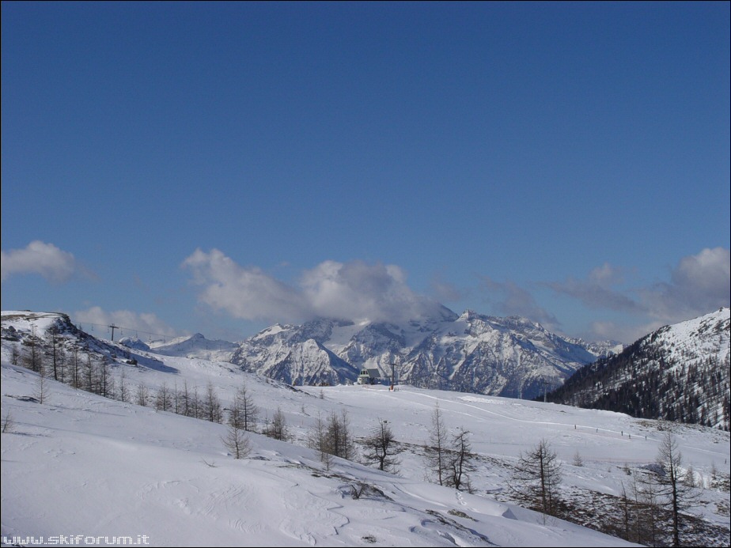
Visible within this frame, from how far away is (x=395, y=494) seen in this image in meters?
31.2

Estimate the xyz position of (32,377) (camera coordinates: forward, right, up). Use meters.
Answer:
(67.19, -40.36, -12.54)

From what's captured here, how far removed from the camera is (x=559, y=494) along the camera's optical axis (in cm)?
5444

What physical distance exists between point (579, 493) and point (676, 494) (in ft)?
48.1

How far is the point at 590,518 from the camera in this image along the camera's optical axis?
47750 mm

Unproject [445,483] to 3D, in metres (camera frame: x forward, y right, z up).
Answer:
(50.62, 7.32, -19.12)

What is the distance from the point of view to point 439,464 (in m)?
51.0

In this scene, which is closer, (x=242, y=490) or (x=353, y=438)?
(x=242, y=490)

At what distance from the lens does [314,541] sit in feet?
63.8

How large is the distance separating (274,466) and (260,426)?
4509 centimetres

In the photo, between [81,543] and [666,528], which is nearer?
[81,543]

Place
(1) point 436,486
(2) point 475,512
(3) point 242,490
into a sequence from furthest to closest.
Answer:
(1) point 436,486
(2) point 475,512
(3) point 242,490

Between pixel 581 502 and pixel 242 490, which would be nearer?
pixel 242 490

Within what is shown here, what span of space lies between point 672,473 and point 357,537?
35896mm

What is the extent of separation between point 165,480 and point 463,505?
1640cm

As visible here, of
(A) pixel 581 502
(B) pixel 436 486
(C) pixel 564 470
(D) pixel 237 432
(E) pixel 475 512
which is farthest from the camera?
(C) pixel 564 470

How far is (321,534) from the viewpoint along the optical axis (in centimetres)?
2014

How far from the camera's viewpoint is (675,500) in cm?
4291

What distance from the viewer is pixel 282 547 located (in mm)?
18656

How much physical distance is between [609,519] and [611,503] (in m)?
6.88

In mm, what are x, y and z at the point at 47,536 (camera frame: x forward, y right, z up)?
(18234, -10433, -8627)

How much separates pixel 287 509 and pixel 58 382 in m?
58.4

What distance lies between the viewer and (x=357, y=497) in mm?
26234
